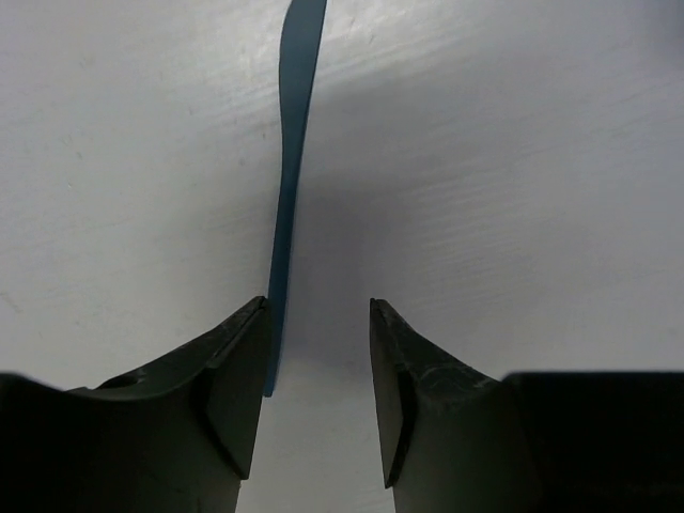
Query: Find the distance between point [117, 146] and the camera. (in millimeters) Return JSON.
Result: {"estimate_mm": 167}
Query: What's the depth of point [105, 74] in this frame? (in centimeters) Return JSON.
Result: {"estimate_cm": 15.6}
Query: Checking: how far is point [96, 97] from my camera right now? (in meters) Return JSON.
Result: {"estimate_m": 0.159}
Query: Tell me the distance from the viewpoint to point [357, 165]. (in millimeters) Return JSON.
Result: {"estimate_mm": 169}
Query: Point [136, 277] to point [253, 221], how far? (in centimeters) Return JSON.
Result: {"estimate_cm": 6.2}
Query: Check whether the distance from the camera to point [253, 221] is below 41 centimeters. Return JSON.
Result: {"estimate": true}
